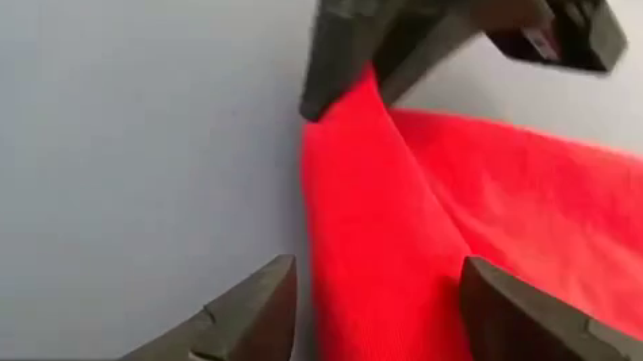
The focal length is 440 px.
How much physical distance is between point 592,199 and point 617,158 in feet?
0.111

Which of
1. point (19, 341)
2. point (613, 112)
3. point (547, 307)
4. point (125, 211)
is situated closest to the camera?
point (547, 307)

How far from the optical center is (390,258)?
0.114m

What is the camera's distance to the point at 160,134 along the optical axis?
5.72 inches

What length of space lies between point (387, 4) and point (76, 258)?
11.9 cm

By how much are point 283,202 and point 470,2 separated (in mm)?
95

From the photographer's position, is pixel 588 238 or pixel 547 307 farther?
pixel 588 238

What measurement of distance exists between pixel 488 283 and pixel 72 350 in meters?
0.093

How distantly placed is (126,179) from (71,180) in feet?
0.046

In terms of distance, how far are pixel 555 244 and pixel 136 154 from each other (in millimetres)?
165

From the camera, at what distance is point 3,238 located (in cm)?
11.0

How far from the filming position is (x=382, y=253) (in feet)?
0.377

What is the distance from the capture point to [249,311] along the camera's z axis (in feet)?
0.237

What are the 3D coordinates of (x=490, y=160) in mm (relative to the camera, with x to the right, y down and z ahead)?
(76, -9, 192)

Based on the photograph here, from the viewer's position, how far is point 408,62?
0.164 m

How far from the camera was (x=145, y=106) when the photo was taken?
15.0 cm

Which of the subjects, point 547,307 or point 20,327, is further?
point 20,327

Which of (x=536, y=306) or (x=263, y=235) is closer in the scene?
(x=536, y=306)

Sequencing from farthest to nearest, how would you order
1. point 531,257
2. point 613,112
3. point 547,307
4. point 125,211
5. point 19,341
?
point 613,112, point 531,257, point 125,211, point 19,341, point 547,307

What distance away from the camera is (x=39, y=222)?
11.5cm

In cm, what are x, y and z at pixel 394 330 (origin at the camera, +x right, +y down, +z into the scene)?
(1.8, 3.7, 10.4)

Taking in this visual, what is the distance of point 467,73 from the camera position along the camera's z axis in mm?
243

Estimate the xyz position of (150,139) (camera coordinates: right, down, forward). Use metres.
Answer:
(-0.055, -0.013, 0.143)
